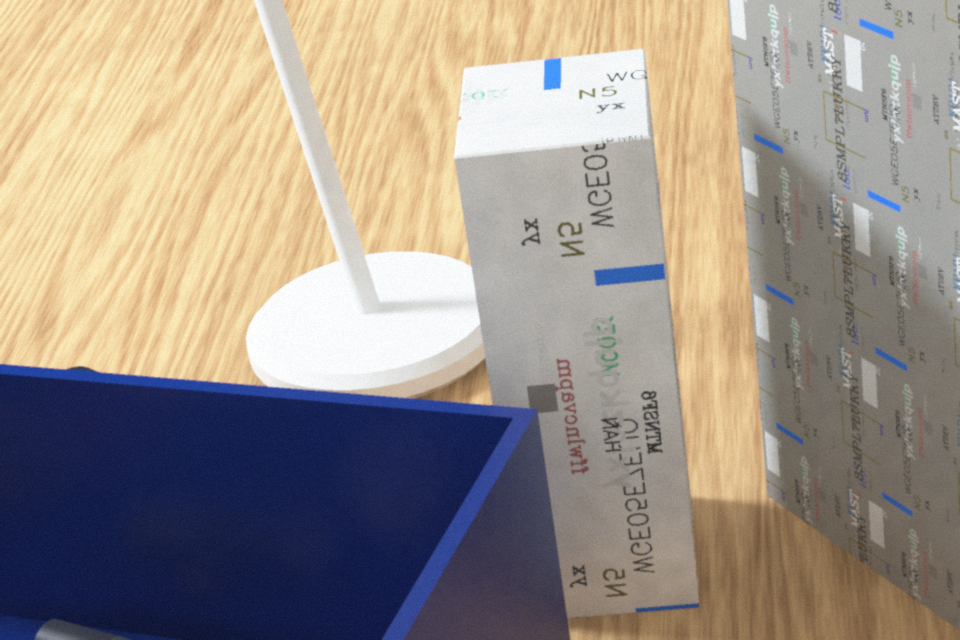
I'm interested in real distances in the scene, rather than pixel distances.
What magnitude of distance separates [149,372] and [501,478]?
36.2cm

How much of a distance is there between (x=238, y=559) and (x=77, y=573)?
0.245 feet

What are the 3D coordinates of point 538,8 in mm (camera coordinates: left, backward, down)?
(-36, -1332, -193)

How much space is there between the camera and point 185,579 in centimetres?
80.8

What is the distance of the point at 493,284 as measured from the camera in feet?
2.417

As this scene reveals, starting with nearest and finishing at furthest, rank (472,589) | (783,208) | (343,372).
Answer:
(472,589), (783,208), (343,372)

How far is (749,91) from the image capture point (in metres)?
0.762

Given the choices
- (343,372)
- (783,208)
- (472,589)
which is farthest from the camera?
(343,372)

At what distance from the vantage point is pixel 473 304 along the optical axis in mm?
988

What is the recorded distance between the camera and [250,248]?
3.628 ft

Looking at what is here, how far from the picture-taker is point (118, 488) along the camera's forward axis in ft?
2.607

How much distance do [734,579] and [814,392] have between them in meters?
0.079

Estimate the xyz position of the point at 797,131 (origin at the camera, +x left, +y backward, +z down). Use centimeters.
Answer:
(-11.0, -74.5, -6.5)

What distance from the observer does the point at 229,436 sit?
2.499ft

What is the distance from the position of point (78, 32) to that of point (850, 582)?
773 millimetres

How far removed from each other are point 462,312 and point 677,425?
23.7cm

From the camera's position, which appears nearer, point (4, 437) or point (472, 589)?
point (472, 589)

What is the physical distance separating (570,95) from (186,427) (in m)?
0.180

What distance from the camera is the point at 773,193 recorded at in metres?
0.773

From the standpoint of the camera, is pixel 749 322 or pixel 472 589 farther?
pixel 749 322

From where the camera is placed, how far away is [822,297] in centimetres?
77.0

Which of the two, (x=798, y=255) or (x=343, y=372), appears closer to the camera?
(x=798, y=255)

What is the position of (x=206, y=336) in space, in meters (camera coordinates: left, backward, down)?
(0.131, -1.033, 0.008)
